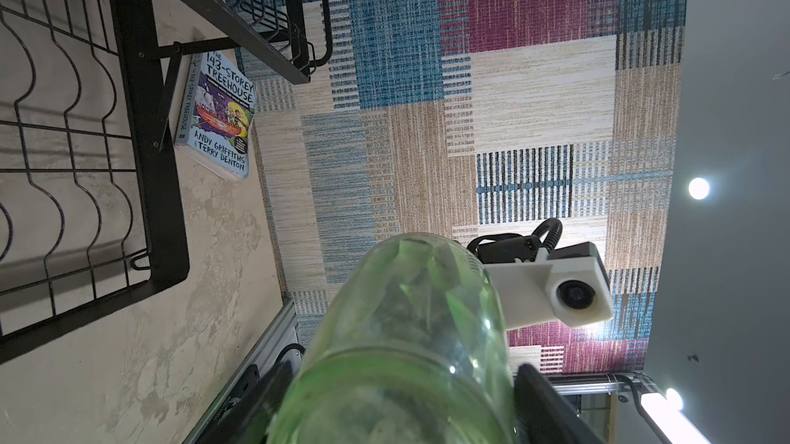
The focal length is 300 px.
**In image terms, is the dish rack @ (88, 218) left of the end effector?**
yes

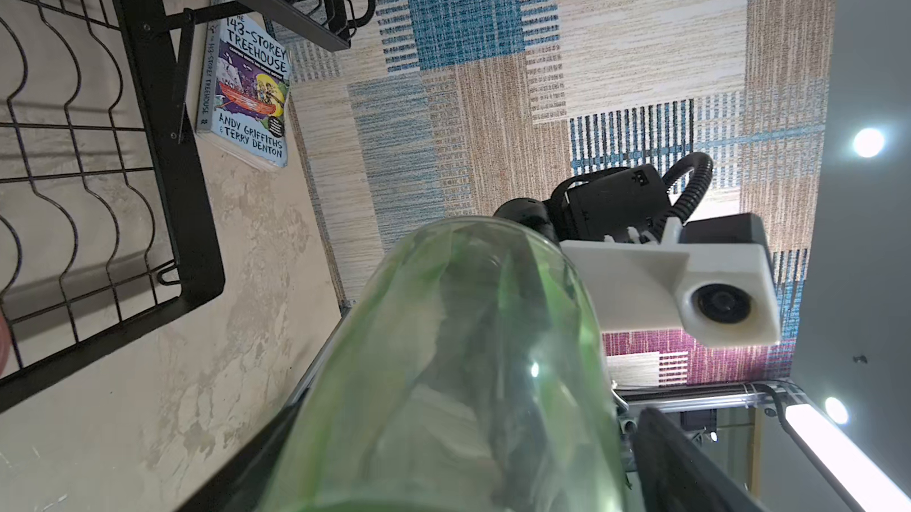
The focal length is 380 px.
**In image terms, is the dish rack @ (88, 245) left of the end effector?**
yes

